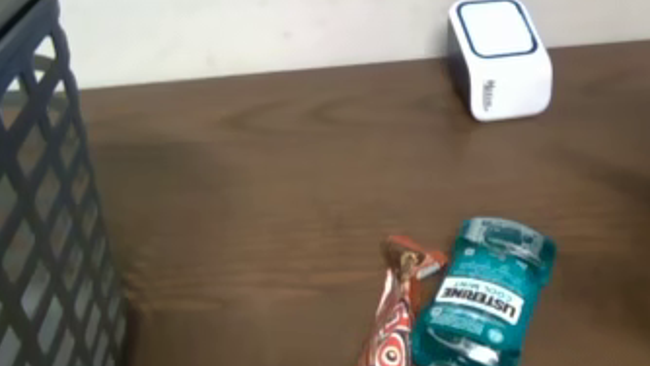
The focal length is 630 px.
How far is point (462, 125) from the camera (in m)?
0.652
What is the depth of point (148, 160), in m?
0.598
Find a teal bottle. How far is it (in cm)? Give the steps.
Location: (479, 310)
Opposite edges: (425, 310), (520, 344)
Apparent size = sqrt((520 - 425)^2 + (344 - 310)^2) = 101 px
Real size ≈ 6.5 cm
Distance from the camera = focal length * real size / apparent size = 630 * 6.5 / 101 = 40.5 cm
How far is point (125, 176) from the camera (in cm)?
58.0
